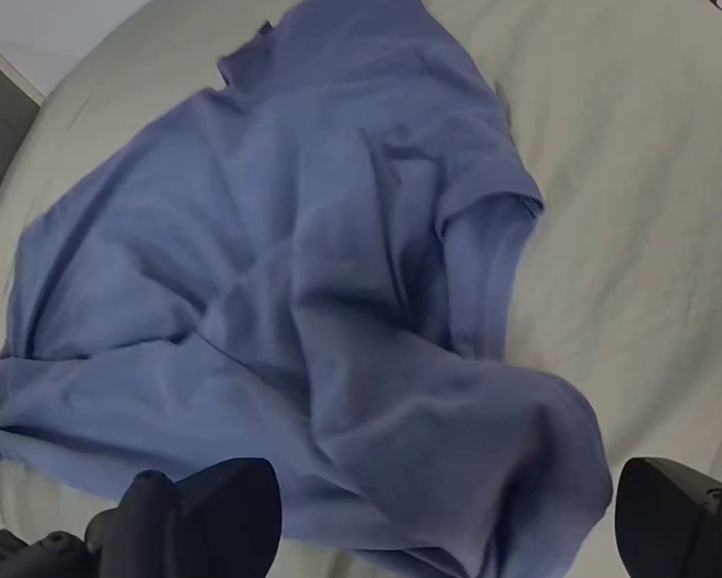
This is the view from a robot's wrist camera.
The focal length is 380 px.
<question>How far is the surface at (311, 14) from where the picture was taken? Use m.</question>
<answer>Looks like 0.311 meters.</answer>
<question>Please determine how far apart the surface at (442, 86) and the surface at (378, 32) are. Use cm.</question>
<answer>9.9 centimeters</answer>
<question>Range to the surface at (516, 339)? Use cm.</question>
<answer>16.4 centimeters.</answer>
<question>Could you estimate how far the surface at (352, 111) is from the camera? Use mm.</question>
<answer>260 millimeters or so.</answer>
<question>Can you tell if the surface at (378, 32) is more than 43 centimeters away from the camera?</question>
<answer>no</answer>
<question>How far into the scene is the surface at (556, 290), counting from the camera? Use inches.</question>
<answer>Its depth is about 6.5 inches.</answer>
